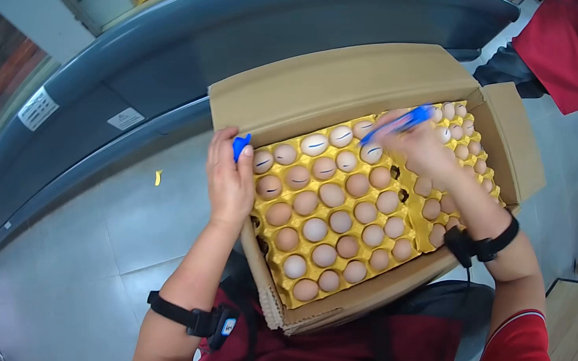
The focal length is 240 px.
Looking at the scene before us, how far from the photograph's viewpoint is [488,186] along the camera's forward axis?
1.447 feet

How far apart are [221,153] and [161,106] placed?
0.800 ft

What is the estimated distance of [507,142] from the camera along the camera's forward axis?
1.276ft

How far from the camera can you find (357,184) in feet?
1.45

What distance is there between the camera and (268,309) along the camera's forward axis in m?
0.33

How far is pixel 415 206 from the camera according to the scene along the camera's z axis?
1.449 feet

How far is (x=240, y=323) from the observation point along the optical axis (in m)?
0.40

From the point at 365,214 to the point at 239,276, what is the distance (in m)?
0.26

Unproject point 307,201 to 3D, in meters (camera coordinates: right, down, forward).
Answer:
(0.032, 0.037, 0.430)

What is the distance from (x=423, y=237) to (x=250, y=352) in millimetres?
401

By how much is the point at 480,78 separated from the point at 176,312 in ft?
3.30

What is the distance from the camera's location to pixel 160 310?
23.4cm

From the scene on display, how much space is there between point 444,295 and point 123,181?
965 mm

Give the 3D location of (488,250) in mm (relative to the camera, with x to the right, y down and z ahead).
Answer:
(271, 89, 233)

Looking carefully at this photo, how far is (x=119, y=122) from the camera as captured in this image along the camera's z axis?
0.40 m

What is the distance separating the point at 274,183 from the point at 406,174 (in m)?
0.27

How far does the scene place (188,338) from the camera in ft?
0.75

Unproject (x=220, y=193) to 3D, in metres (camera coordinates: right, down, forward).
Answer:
(-0.089, 0.017, 0.306)
